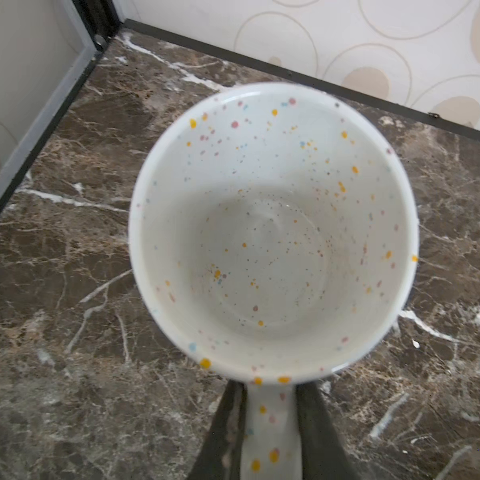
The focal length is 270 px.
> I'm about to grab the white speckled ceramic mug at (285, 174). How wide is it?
81 millimeters
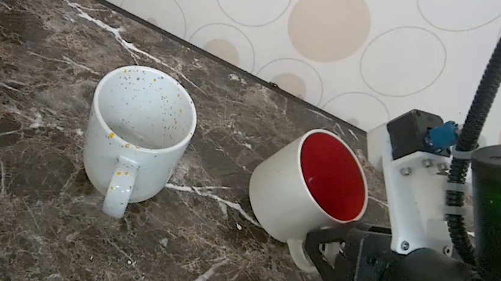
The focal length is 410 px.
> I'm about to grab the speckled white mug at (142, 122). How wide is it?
79 millimeters
